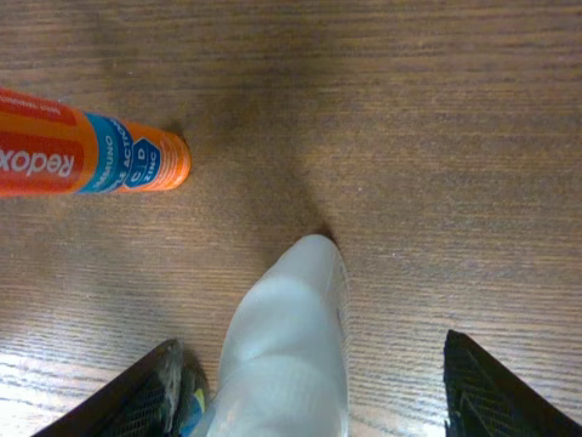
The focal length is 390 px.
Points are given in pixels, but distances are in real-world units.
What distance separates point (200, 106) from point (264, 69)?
0.114ft

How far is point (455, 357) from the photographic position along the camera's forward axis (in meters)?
0.086

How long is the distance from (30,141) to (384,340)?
0.517 feet

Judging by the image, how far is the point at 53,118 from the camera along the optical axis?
10.7 centimetres

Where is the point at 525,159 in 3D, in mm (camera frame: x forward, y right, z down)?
(166, 101, -25)

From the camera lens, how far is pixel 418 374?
0.598 feet

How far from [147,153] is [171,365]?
8.9 cm

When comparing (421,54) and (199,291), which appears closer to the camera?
(421,54)

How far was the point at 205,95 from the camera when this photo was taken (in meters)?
0.186

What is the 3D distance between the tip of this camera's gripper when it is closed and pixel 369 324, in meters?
0.097

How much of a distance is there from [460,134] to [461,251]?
0.052 m

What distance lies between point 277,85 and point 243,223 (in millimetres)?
66

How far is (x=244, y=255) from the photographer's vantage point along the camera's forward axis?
190 millimetres

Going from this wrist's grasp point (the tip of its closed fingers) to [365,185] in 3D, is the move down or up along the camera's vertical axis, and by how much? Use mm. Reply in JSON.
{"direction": "up", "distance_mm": 50}

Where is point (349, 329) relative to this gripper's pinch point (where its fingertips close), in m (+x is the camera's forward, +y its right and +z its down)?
(0.090, 0.026, 0.018)

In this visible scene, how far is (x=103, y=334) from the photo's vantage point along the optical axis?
0.207 meters

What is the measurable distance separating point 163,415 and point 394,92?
0.493 feet

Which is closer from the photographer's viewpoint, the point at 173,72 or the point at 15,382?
the point at 173,72

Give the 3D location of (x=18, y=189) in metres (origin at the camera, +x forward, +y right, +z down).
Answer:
(0.101, -0.070, -0.007)

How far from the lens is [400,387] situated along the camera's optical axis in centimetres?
18.4

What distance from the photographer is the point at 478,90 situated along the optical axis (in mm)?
167

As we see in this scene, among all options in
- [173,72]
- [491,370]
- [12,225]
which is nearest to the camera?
[491,370]

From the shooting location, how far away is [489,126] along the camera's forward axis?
167 mm

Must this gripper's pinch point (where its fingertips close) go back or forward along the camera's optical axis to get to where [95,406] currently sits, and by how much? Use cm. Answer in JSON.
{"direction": "back", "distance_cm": 3.1}

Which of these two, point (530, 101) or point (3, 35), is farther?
point (3, 35)

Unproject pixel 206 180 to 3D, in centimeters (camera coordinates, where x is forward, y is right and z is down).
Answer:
(19.0, -4.0, -1.8)

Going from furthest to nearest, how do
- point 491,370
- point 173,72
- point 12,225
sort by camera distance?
point 12,225 > point 173,72 > point 491,370
